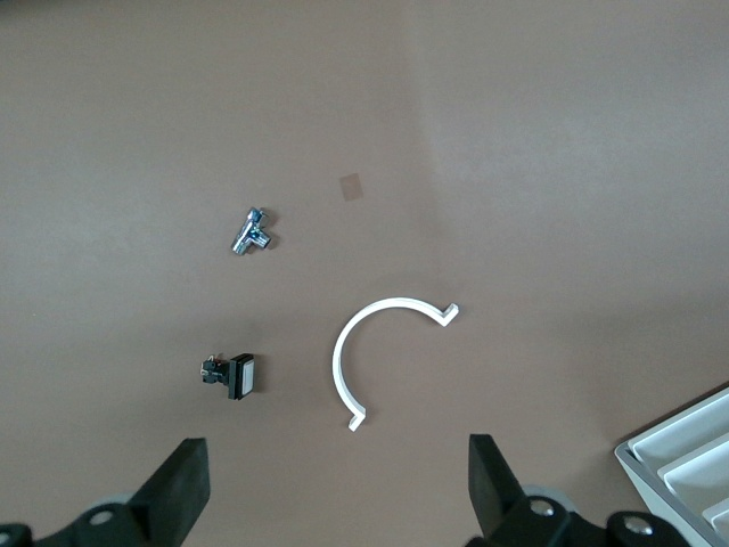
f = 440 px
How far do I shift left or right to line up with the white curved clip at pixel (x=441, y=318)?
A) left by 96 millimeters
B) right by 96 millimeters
B)
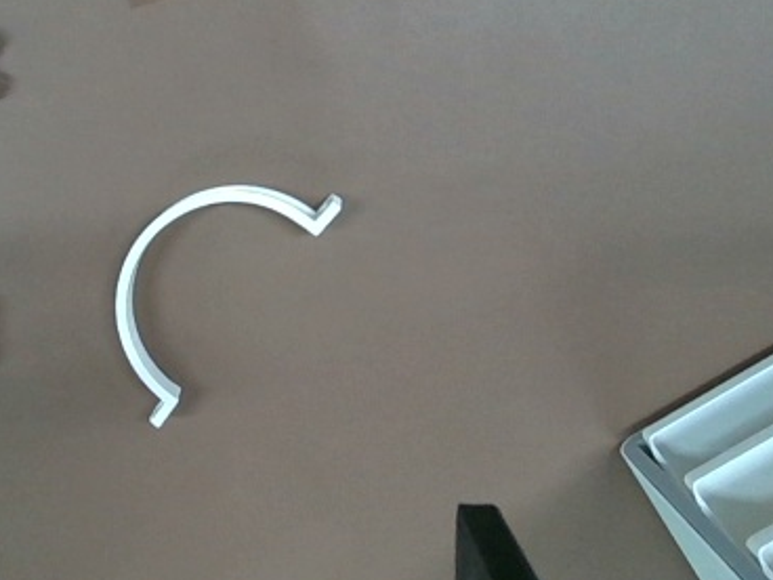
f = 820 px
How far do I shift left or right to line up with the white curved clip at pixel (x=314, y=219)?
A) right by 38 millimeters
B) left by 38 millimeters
A)
